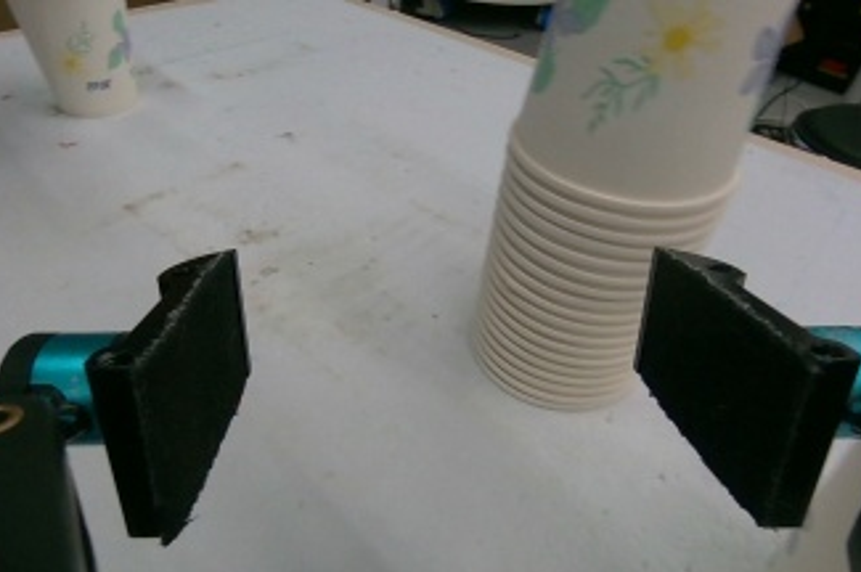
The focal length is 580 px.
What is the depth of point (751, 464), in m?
0.082
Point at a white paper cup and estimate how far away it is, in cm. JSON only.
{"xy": [75, 30], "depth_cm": 34.8}
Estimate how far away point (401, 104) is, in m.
0.429
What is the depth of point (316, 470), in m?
0.199
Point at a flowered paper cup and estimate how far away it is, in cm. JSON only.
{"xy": [653, 70], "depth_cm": 14.2}
